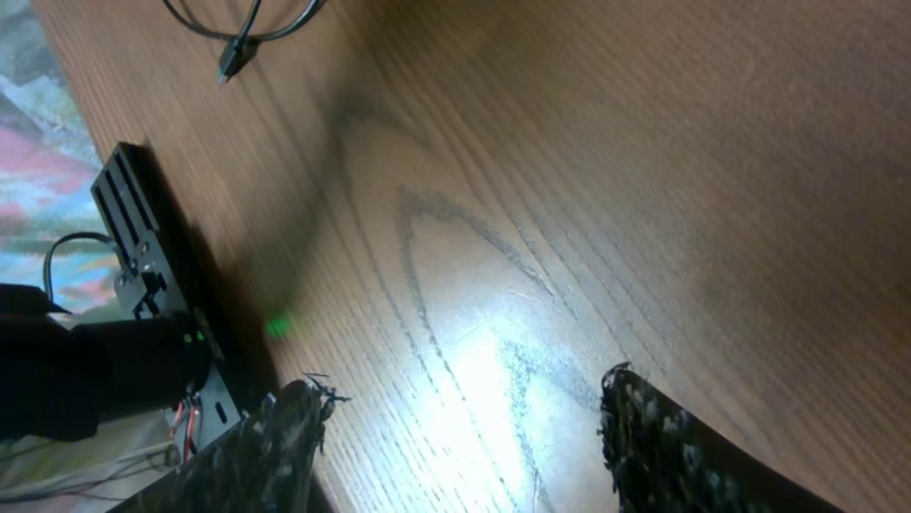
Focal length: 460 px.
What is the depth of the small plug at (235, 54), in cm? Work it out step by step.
True size ≈ 3.4 cm
Opposite edges: (219, 71), (250, 41)
Apparent size = √((250 − 219)² + (71 − 41)²) = 43 px
Distance = focal length × true size ÷ apparent size = 460 × 3.4 ÷ 43 = 36.4 cm
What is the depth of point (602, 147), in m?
0.224
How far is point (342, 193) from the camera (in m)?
0.299
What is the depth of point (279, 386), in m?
0.319
